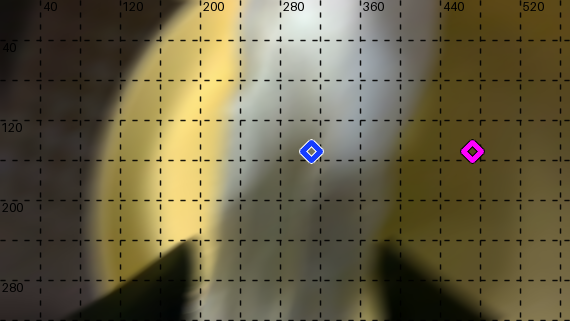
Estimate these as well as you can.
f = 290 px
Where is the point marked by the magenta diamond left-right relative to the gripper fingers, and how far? right: 7.2 cm
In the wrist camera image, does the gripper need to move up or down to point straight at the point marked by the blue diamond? up
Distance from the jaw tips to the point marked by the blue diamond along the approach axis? 2.7 cm
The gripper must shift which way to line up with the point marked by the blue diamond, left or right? right
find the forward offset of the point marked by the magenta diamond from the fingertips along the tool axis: 2.9 cm
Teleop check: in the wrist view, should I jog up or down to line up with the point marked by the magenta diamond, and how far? up: 2.9 cm
